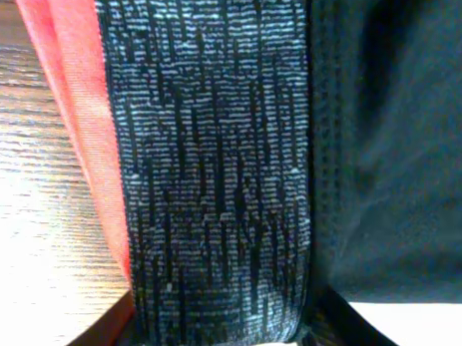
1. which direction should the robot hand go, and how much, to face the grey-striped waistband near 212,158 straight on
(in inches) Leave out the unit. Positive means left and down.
+0.1, -1.8
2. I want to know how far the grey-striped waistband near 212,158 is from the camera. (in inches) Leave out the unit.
2.6
